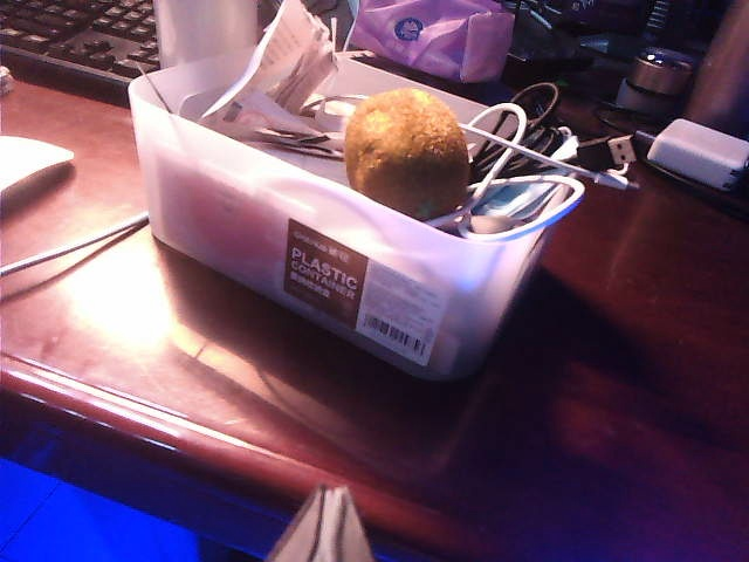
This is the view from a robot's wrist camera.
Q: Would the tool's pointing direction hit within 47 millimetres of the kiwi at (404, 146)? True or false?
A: true
